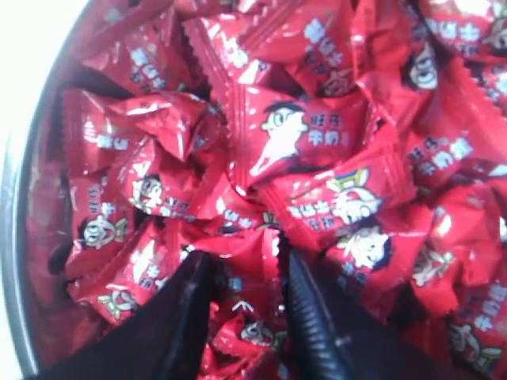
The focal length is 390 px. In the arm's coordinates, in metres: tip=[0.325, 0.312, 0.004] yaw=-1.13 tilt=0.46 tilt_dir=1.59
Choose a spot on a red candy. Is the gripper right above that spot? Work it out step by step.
Red candy: at (289, 134)
Going straight down, the gripper lands at: (250, 277)
Offset right in the picture ≈ 0.011 m
Offset up in the picture ≈ 0.045 m
Picture right, in the arm's axes = (cos(yaw), sin(yaw)) = (cos(-1.13), sin(-1.13)) = (0.427, -0.904)
Picture up, in the arm's axes = (-sin(yaw), cos(yaw)) = (0.904, 0.427)
Move = offset right * picture right + offset up * picture up = 0.011 * (0.427, -0.904) + 0.045 * (0.904, 0.427) = (0.045, 0.009) m
Goal = tip + move = (0.325, 0.312) + (0.045, 0.009) = (0.370, 0.321) m
Distance to move = sqrt(0.045^2 + 0.009^2) = 0.046 m
Lined up (within 0.02 m)? 0.046 >= 0.02, so no
